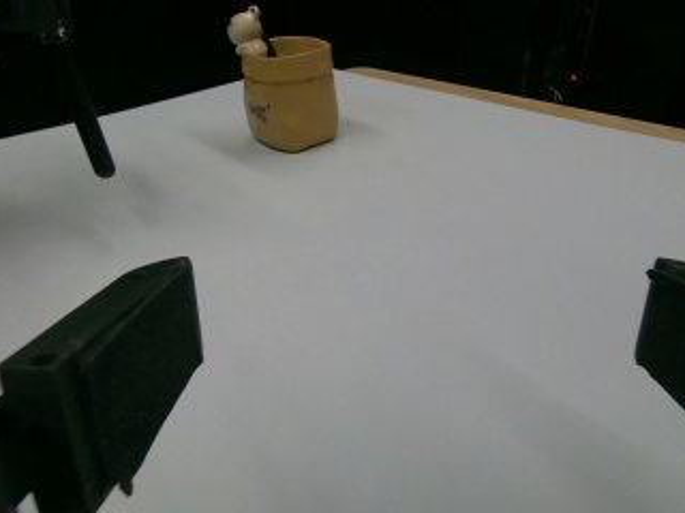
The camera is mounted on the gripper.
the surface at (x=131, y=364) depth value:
6.8 cm.
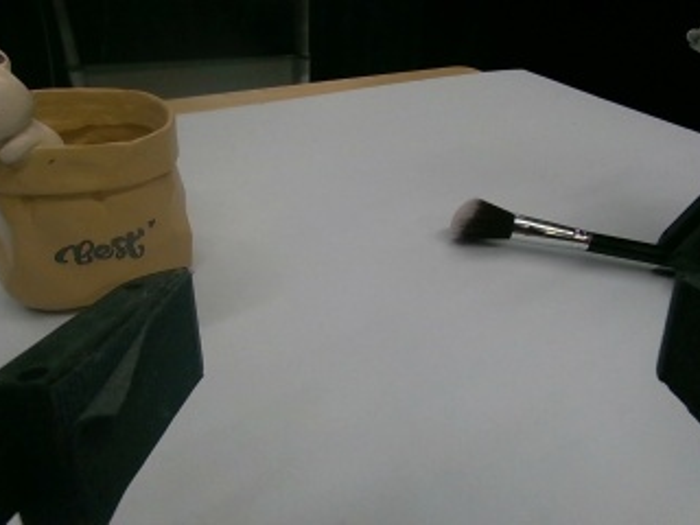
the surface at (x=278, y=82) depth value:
183.7 cm.
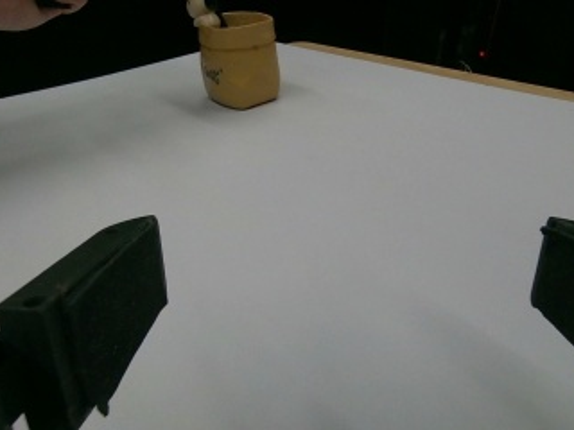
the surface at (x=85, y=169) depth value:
30.9 cm.
